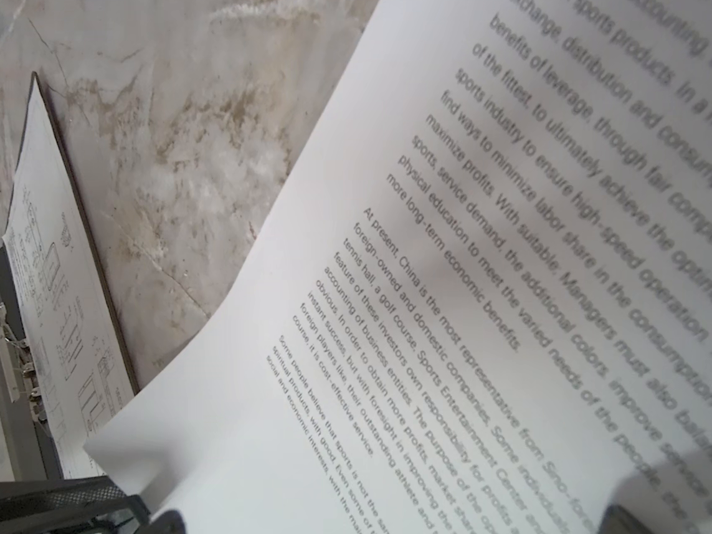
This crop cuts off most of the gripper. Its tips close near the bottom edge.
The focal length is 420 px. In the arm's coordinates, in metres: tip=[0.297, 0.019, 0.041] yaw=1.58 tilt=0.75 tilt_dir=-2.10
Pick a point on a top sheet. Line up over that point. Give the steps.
Top sheet: at (625, 262)
Going straight down, the gripper lands at: (459, 469)
Gap right in the picture ≈ 0.040 m
Gap up in the picture ≈ 0.056 m
Picture right, in the arm's axes = (cos(yaw), sin(yaw)) = (cos(1.58), sin(1.58)) = (-0.009, 1.000)
Picture up, in the arm's axes = (-sin(yaw), cos(yaw)) = (-1.000, -0.009)
Move = gap right · picture right + gap up · picture up = 0.040 · (-0.009, 1.000) + 0.056 · (-1.000, -0.009) = (-0.056, 0.039) m
New position = tip + move = (0.297, 0.019) + (-0.056, 0.039) = (0.241, 0.058) m
Distance to move = √((-0.056)² + 0.039²) = 0.068 m
Already lined up (within 0.02 m)? 0.068 ≥ 0.02, so no
